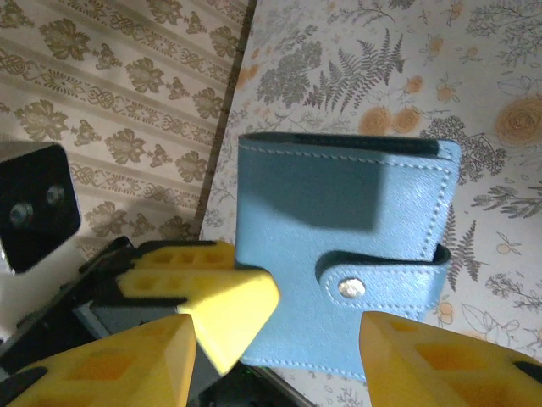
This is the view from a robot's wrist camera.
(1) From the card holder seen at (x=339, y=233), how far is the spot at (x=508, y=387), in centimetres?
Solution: 6.9 centimetres
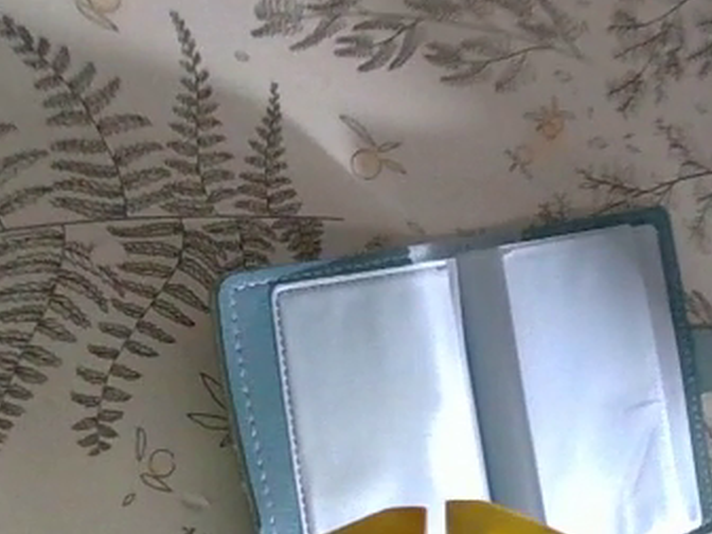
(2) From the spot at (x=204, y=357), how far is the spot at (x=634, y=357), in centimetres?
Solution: 12.4 centimetres
